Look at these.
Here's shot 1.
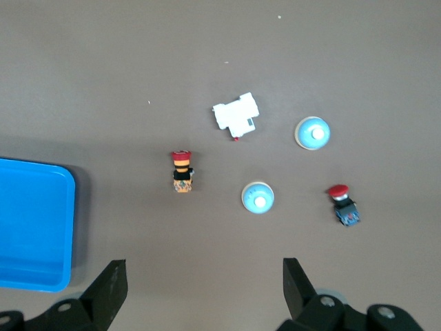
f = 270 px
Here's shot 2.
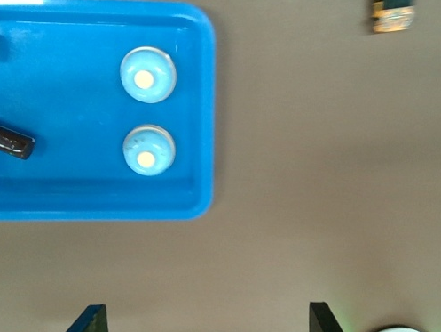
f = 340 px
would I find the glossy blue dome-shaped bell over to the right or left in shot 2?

Left

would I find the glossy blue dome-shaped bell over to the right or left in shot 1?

Right

